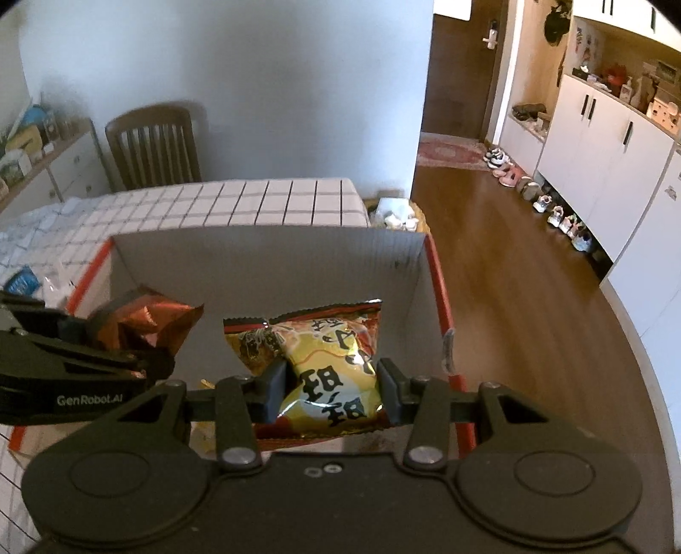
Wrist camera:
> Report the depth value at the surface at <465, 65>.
about 2031 millimetres
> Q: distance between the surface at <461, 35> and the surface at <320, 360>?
about 2920 millimetres
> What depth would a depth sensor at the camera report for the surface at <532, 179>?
about 1968 millimetres
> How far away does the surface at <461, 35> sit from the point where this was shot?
about 1820 millimetres
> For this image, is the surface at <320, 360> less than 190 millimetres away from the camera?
yes
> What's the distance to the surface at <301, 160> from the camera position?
about 1134 millimetres
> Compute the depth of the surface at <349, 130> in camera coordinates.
about 1046 millimetres
